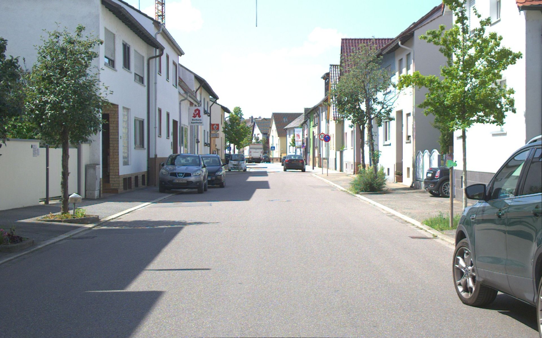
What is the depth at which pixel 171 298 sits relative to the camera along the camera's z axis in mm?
10278

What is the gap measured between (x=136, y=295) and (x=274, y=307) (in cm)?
171

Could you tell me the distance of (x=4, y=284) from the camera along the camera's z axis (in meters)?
11.6

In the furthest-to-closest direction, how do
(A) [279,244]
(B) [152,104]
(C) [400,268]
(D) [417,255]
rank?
(B) [152,104], (A) [279,244], (D) [417,255], (C) [400,268]

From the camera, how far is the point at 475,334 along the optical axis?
327 inches

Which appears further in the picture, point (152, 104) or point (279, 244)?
point (152, 104)

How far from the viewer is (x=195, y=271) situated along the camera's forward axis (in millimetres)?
12804

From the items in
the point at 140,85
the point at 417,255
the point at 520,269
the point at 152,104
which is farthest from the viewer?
the point at 152,104

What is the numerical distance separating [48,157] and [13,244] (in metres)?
11.9

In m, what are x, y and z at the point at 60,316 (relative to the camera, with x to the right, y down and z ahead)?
(-1.99, 1.43, 9.20)

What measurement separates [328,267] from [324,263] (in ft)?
1.82

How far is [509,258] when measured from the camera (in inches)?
332

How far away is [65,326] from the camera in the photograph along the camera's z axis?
28.5ft

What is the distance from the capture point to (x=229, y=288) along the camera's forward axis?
36.1 ft

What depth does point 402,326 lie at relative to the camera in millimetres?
8684

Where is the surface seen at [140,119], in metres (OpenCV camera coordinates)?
(-5.23, -1.88, 39.27)

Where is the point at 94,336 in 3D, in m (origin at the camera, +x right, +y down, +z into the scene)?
(-1.48, 1.43, 8.18)

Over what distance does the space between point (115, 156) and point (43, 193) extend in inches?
419

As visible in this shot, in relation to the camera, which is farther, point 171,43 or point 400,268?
point 171,43

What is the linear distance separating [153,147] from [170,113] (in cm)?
489

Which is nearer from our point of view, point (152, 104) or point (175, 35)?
point (152, 104)

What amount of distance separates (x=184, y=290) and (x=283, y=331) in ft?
9.41

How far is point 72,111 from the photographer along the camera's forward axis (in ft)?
69.4
